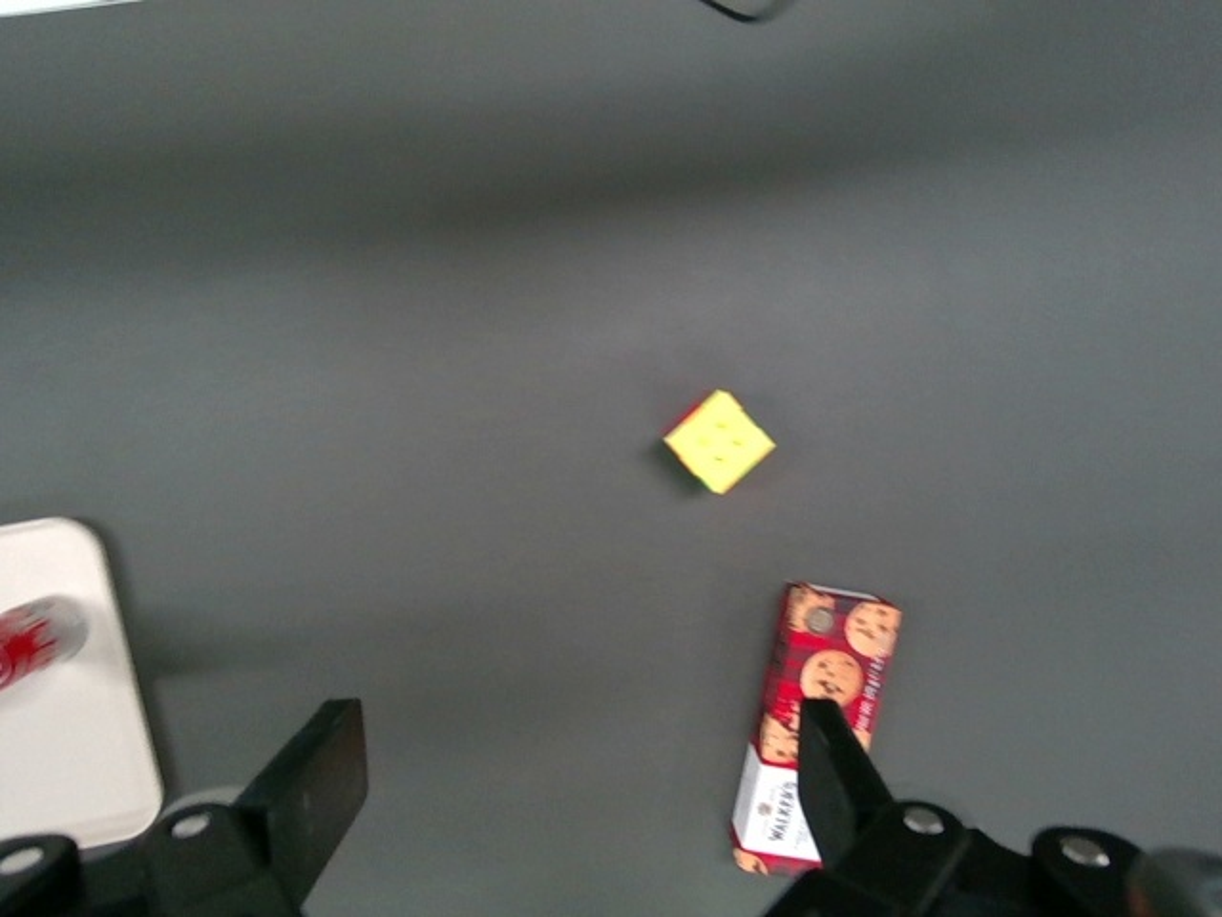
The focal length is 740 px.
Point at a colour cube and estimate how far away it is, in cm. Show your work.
Pixel: (722, 442)
Edges: (689, 411), (746, 473)
Apparent size = sqrt((746 - 689)^2 + (473 - 411)^2) = 84 px
True size ≈ 6.3 cm
Depth = focal length * true size / apparent size = 740 * 6.3 / 84 = 55.5 cm
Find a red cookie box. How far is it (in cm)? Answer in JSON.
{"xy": [829, 675], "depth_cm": 58.9}
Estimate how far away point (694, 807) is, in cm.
63.4
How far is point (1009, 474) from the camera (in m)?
0.624
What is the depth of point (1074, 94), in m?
0.598
